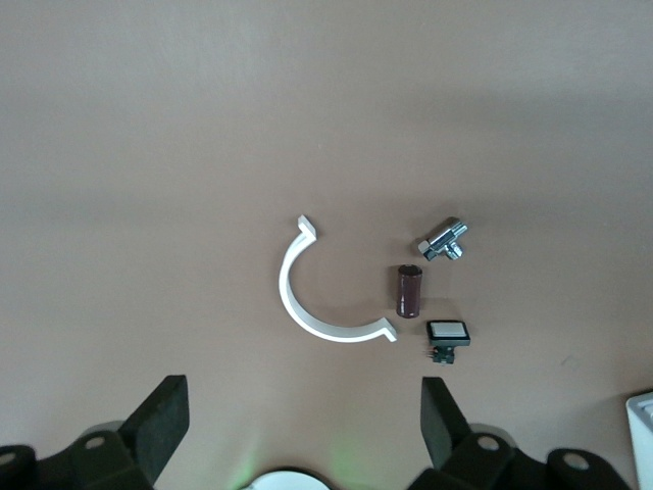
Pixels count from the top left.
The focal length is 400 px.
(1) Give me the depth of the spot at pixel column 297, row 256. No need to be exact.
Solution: ~49 centimetres.
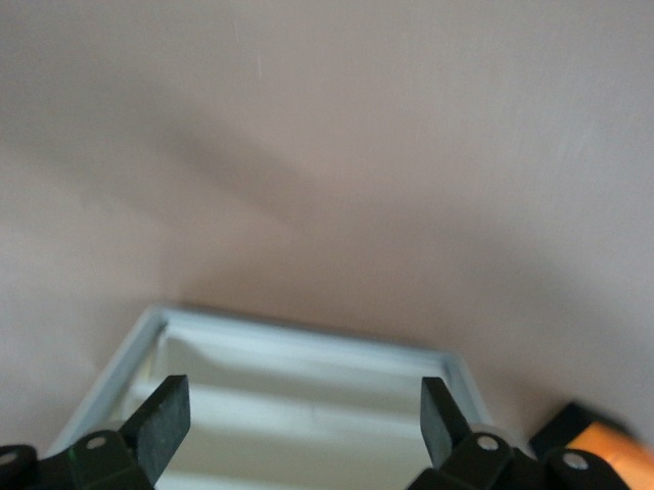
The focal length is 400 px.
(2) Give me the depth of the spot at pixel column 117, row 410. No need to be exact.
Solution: ~26 centimetres.
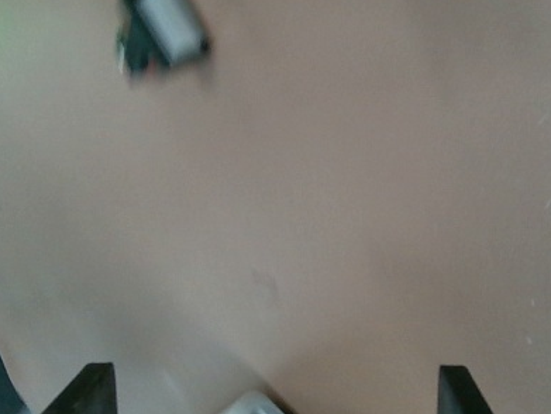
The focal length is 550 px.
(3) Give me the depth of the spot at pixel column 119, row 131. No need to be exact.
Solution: ~39 centimetres.
